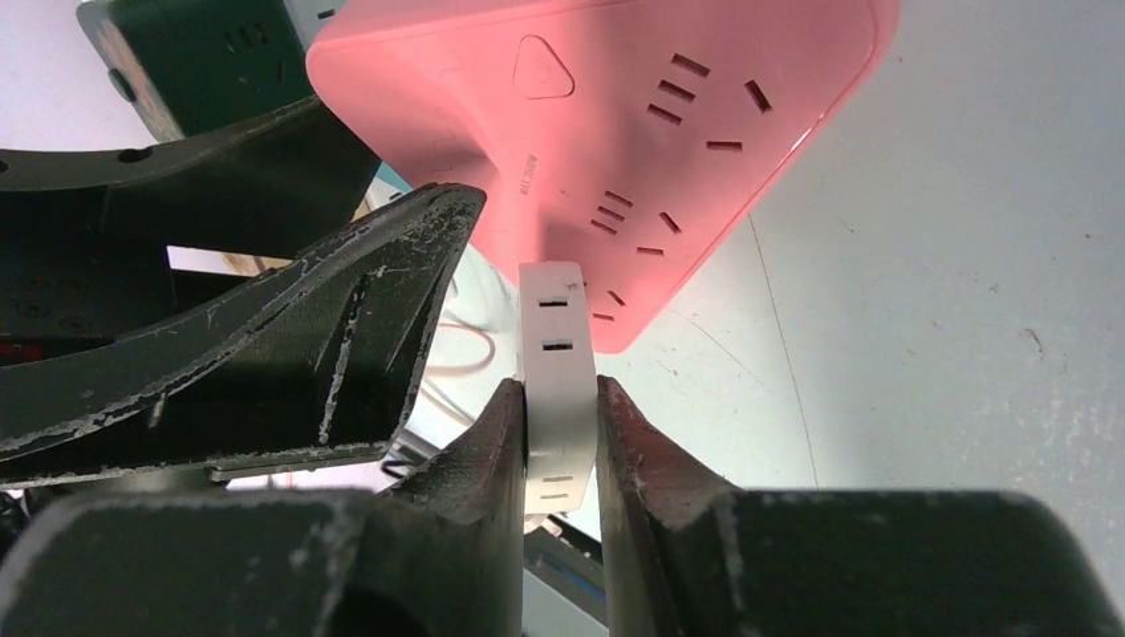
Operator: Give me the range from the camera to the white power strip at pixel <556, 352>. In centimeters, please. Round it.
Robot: 14
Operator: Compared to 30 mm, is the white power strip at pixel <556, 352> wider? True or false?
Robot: false
